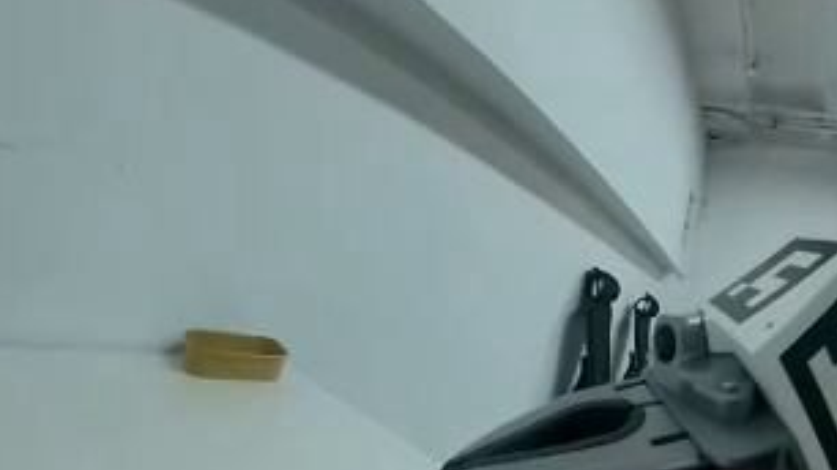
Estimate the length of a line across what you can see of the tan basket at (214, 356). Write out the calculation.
Physical span: about 16.6 cm
Edges: (183, 353), (287, 360)
Span in the image = sqrt((287 - 183)^2 + (360 - 353)^2) = 104 px
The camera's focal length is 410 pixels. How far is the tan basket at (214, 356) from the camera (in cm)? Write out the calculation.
Distance = focal length * physical span / span in the image = 410 * 16.6 / 104 = 65.4 cm
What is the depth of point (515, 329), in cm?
159.8
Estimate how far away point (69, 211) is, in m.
0.514
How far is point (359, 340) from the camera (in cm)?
100.2
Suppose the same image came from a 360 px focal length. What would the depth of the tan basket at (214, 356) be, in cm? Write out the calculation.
Distance = focal length * physical span / span in the image = 360 * 16.6 / 104 = 57.5 cm
